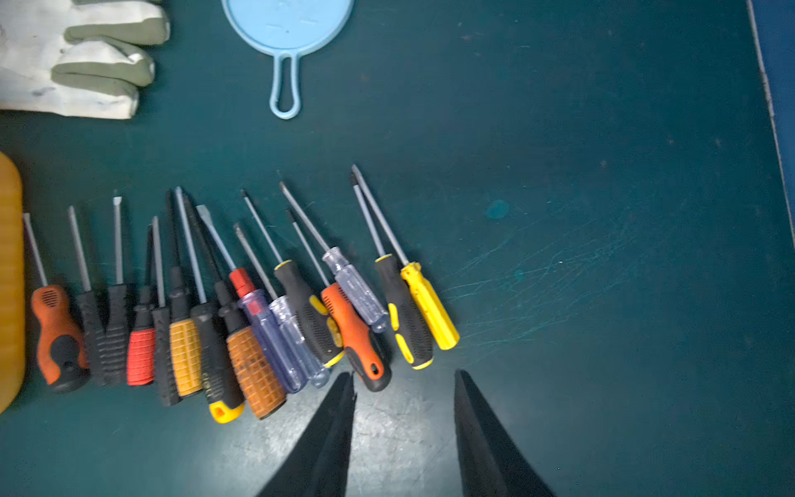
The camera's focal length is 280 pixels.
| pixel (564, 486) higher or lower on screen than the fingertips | lower |
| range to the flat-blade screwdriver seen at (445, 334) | 0.22 metres |
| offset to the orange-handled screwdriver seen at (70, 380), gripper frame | left: 0.26 metres / down: 0.11 metres / forward: 0.09 metres |
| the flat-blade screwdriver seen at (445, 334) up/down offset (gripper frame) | down: 0.07 metres |
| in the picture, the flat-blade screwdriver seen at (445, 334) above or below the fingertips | above |
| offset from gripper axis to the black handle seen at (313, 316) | left: 0.06 metres / down: 0.06 metres |
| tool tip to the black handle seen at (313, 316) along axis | 0.10 metres |
